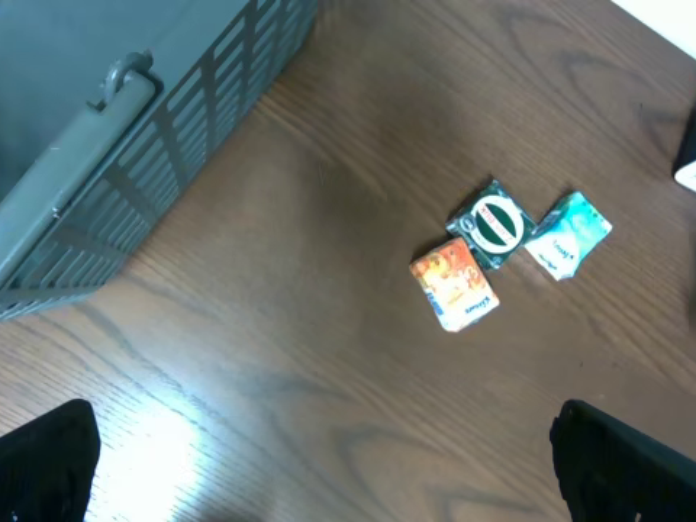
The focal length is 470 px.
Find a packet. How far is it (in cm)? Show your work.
Pixel: (573, 229)
Endpoints: (542, 264), (593, 209)
Size in pixels = sqrt((593 - 542)^2 + (264 - 209)^2) = 75 px
Physical size ≈ 7.4 cm
Depth = focal length * physical size / size in pixels = 470 * 7.4 / 75 = 46.4 cm
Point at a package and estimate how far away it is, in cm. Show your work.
Pixel: (448, 274)
Endpoints: (433, 250), (475, 321)
Size in pixels = sqrt((475 - 433)^2 + (321 - 250)^2) = 82 px
Physical size ≈ 7.6 cm
Depth = focal length * physical size / size in pixels = 470 * 7.6 / 82 = 43.6 cm
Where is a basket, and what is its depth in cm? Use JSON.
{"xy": [19, 186], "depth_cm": 17.6}
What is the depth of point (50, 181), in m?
0.17
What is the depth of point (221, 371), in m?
0.42
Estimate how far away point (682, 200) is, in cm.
51.3
